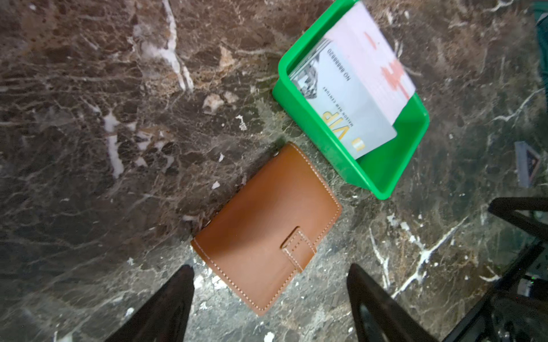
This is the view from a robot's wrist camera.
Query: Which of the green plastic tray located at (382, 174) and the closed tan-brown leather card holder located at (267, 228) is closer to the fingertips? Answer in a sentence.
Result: The closed tan-brown leather card holder is the closer one.
